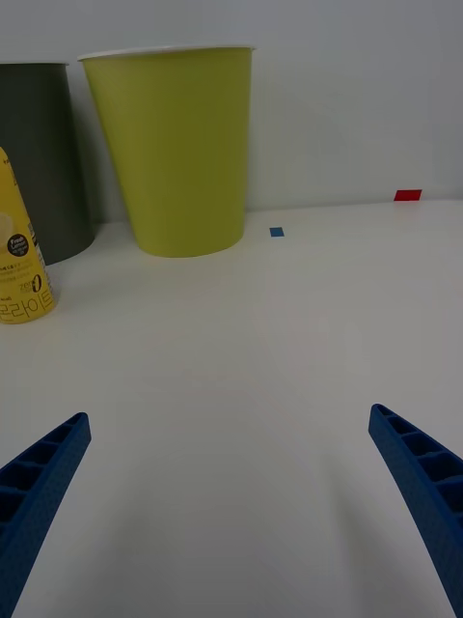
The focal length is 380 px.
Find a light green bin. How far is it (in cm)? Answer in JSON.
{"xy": [179, 146], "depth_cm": 41.5}
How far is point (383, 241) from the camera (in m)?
0.505
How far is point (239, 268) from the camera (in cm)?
45.9
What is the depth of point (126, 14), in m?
0.492
